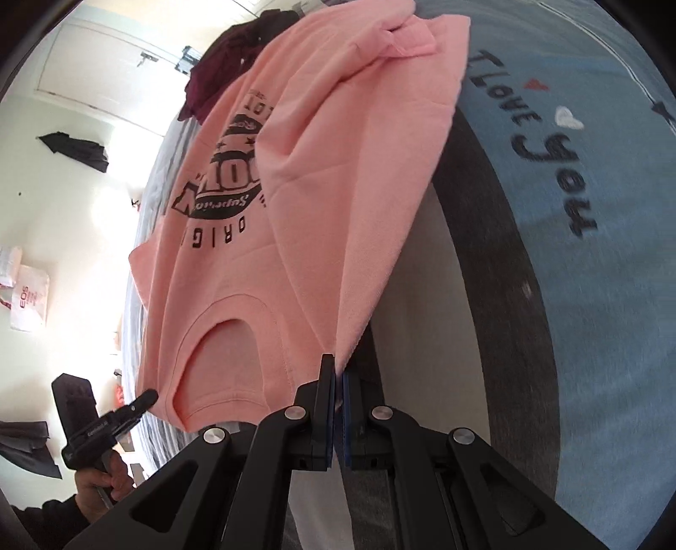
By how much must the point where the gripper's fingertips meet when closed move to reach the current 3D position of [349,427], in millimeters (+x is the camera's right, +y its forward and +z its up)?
(2, -54, -6)

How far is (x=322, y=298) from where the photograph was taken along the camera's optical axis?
0.139 metres

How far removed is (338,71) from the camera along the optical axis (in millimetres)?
149

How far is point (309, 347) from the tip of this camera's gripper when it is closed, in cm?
2.5

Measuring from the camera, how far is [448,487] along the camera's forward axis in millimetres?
55

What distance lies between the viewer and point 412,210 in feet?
0.362

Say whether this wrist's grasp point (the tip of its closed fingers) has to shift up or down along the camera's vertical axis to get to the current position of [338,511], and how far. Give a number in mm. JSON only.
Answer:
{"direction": "down", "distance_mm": 124}

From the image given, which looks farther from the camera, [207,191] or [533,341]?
[207,191]

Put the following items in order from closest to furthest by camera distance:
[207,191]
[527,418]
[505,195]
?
[527,418] < [505,195] < [207,191]

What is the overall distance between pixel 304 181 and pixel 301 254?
0.049 metres

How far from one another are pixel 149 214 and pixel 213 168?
43.0 cm

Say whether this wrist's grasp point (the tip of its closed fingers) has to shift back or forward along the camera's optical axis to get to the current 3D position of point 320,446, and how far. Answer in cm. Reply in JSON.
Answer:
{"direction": "back", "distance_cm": 6.1}

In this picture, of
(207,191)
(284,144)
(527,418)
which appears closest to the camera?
(527,418)

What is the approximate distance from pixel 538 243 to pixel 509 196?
1.21 inches

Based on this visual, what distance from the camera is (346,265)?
122 millimetres

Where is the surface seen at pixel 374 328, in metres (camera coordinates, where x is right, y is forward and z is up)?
(0.021, 0.152, -0.020)

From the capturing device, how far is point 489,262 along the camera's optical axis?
4.69 inches

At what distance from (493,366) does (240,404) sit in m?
0.167

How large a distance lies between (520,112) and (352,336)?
17.4 cm

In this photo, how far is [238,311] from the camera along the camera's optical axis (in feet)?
0.588

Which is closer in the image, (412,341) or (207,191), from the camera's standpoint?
(412,341)

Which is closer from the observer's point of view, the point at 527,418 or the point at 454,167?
the point at 527,418

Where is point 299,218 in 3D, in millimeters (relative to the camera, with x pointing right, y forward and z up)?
(-23, 152, 46)

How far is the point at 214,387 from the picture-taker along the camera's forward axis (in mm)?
185

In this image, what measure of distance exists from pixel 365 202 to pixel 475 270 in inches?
2.65

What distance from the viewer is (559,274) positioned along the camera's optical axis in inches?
3.76

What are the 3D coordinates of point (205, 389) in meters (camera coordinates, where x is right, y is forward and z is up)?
(-0.112, 0.189, -0.079)
